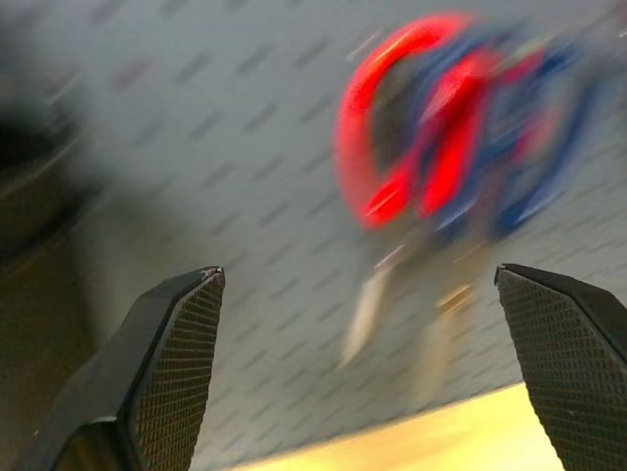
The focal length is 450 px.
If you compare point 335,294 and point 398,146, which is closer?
point 398,146

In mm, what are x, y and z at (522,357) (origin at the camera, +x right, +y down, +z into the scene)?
(46, 27, 97)

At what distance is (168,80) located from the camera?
0.593 feet

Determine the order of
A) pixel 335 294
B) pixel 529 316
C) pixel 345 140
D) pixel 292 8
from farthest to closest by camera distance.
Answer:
pixel 335 294
pixel 345 140
pixel 292 8
pixel 529 316

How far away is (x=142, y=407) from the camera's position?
0.061 metres

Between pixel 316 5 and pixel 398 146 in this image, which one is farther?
pixel 398 146

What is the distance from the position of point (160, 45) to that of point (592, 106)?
21.1cm

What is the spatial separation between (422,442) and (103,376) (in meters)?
0.309

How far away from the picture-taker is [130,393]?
0.061 metres

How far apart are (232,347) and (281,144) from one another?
0.132 m

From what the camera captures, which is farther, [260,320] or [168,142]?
[260,320]

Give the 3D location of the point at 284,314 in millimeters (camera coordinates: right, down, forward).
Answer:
(-17, 46, 263)

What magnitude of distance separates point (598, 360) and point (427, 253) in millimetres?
189

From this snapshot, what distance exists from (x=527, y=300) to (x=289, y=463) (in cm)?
27.9

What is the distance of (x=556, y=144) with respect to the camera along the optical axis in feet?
0.766

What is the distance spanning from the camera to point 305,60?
0.186 metres

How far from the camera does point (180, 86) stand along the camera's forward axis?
0.601 feet

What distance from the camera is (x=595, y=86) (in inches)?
8.65

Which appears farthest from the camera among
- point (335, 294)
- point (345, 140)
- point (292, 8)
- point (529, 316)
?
point (335, 294)

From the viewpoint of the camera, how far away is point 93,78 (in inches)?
6.91

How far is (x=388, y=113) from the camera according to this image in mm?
205

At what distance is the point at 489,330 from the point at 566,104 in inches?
6.25

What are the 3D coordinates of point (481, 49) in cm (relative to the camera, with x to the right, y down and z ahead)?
(7.5, -8.3, 19.6)
